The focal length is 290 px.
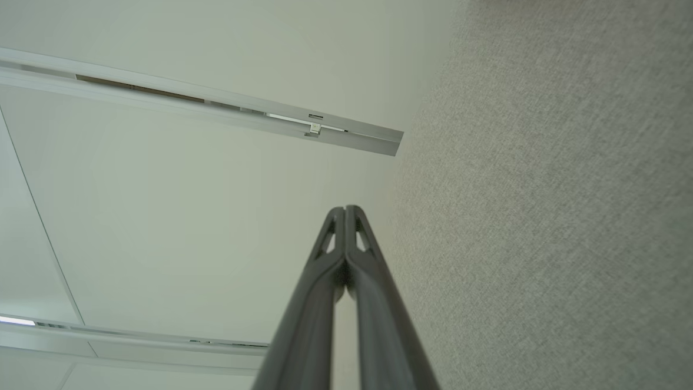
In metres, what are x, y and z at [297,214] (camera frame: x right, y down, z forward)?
(-0.149, 0.059, 0.887)

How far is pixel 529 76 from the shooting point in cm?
19.9

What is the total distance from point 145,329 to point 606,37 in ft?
5.025

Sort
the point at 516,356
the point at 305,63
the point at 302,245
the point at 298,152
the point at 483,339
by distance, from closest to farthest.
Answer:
the point at 516,356 → the point at 483,339 → the point at 305,63 → the point at 298,152 → the point at 302,245

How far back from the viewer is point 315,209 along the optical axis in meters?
0.881

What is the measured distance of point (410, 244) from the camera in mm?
321

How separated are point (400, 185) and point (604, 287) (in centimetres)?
26.0

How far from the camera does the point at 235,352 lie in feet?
4.048

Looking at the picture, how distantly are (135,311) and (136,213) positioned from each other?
1.663ft

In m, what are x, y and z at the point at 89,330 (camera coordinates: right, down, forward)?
(-1.064, 0.562, 1.131)

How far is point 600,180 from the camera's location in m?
0.145

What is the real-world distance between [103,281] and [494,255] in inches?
50.14

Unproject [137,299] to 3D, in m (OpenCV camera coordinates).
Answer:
(-0.785, 0.394, 1.050)

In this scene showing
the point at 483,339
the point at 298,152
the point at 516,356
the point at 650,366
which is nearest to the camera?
the point at 650,366

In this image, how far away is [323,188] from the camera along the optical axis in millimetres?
843

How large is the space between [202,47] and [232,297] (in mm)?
853

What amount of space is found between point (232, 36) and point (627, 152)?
26.75 inches

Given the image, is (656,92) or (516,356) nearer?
(656,92)

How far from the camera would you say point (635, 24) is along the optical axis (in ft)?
0.451

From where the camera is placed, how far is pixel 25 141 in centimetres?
69.5

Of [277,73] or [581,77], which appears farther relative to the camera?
[277,73]

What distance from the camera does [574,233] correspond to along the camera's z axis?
154 mm

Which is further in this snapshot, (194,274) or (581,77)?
(194,274)
